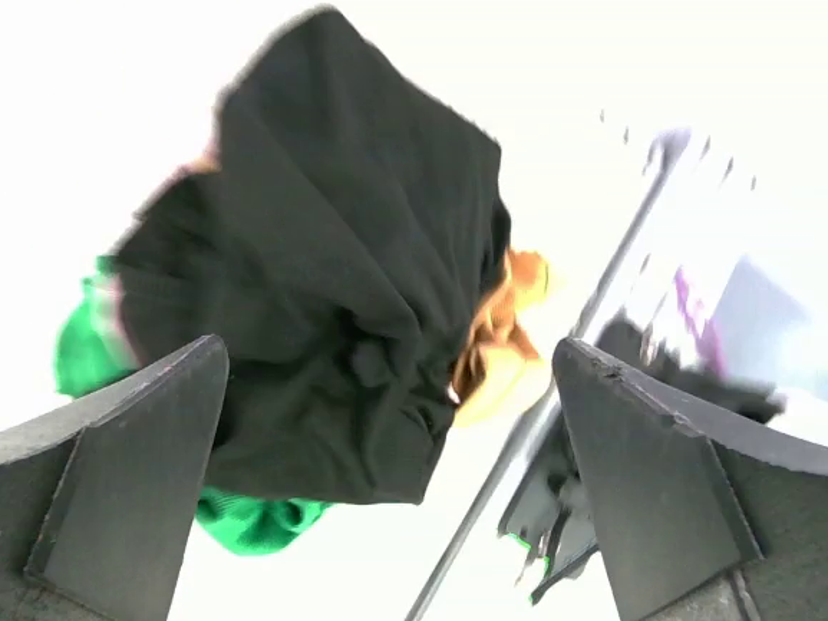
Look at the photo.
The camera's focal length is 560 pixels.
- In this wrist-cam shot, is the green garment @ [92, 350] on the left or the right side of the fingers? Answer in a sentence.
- Aligning the TCP with the green garment @ [92, 350] requires a shift to the left.
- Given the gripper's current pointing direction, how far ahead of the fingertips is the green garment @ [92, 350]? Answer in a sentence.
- Counting only the direction the gripper points, the green garment @ [92, 350] is ahead of the jaw tips by 76 mm.
